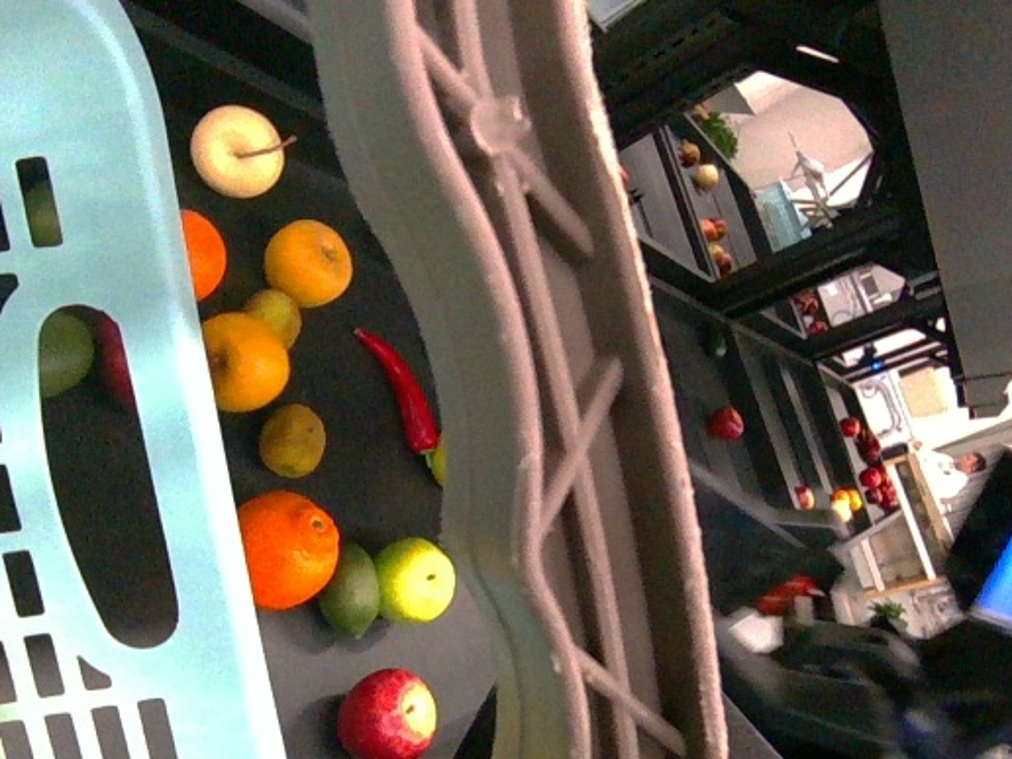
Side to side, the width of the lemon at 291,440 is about 2 inches.
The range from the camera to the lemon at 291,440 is 25 inches.
